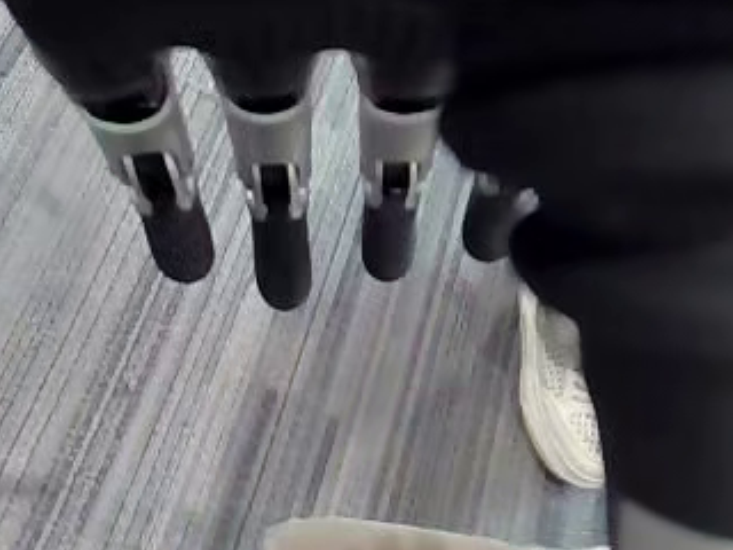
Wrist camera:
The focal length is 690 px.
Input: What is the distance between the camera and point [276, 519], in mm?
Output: 612 mm.
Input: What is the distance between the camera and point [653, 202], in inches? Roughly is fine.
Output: 2 in.
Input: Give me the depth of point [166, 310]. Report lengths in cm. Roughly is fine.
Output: 64 cm.
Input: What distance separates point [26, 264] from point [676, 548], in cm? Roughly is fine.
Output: 62 cm.
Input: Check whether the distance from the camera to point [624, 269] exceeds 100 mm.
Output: No.
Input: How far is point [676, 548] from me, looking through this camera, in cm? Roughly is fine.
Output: 7 cm.
